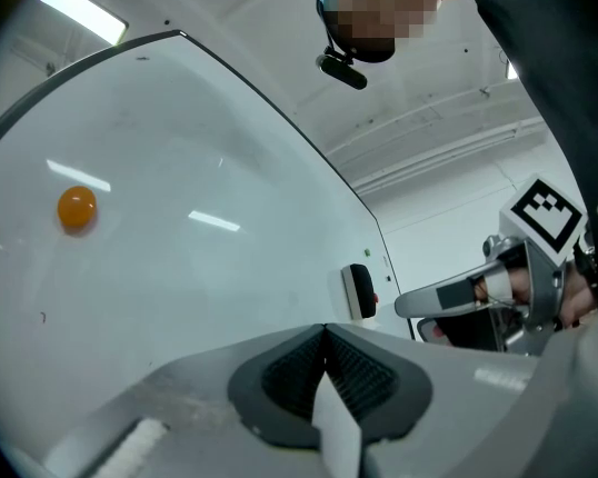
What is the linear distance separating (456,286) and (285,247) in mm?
204

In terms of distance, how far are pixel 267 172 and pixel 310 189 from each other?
138mm

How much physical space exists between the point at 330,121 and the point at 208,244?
2866mm

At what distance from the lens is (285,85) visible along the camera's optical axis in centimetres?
177.3

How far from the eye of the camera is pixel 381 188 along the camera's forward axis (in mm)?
2424

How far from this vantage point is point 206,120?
0.200 metres

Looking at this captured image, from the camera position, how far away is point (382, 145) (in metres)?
2.271

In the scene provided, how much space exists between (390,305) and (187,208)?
703 mm

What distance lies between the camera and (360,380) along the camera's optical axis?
6.3cm

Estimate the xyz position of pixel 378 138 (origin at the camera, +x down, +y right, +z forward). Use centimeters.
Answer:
(-160.4, 122.6, 221.7)

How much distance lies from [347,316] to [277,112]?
555 mm

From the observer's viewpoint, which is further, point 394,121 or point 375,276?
point 394,121

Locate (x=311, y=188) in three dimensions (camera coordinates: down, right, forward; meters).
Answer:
(-0.123, 0.030, 0.395)

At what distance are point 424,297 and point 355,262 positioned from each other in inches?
12.93

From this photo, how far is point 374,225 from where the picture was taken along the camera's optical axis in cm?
90.8

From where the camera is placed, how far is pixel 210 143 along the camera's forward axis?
196mm

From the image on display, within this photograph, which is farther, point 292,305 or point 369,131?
point 369,131

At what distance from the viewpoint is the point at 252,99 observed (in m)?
0.333

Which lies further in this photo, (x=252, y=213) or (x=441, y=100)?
(x=441, y=100)

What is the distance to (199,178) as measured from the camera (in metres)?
0.170

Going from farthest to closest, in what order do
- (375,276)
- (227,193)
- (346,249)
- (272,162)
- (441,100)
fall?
(441,100) → (375,276) → (346,249) → (272,162) → (227,193)

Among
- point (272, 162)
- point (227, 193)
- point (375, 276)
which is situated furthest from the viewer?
point (375, 276)

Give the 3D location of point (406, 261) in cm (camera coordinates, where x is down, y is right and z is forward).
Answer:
(30.7, 139.6, 191.9)
